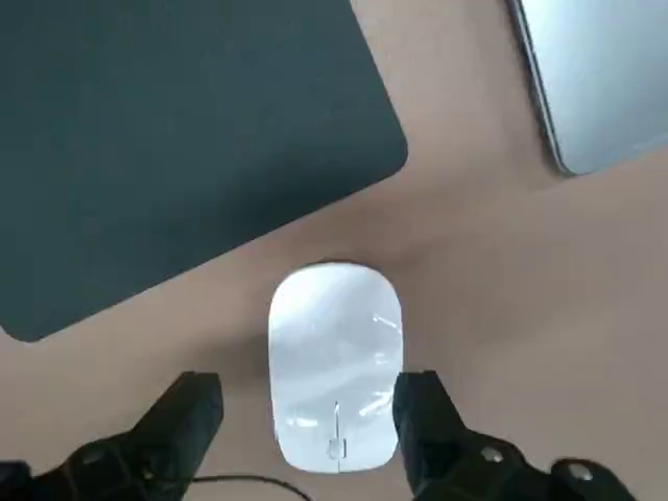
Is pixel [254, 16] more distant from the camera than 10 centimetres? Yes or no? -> yes
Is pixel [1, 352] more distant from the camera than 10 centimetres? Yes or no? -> yes
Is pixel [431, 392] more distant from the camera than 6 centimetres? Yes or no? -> yes
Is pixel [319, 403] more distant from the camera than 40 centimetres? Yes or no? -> no
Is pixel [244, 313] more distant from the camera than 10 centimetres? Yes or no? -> yes
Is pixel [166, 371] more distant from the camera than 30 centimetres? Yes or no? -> no
